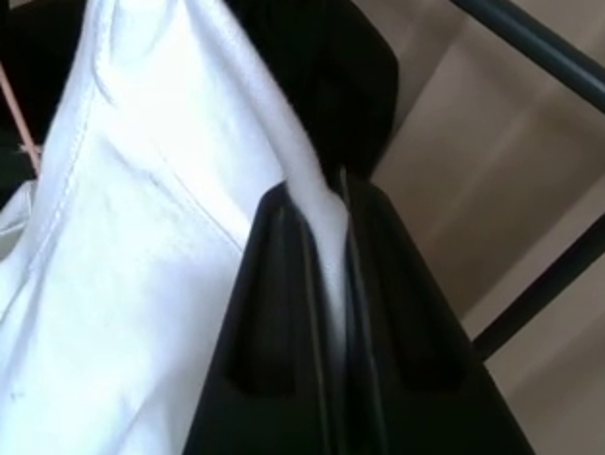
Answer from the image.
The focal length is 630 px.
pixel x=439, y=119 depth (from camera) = 0.751 m.
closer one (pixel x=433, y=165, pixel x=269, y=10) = Pixel x=269, y=10.
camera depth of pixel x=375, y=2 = 0.714 m.
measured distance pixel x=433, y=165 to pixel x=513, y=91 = 0.149 m.
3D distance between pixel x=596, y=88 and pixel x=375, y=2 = 0.372 m.
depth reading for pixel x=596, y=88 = 0.398 m.
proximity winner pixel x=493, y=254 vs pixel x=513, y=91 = Pixel x=513, y=91.
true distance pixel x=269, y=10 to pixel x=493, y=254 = 0.402 m.
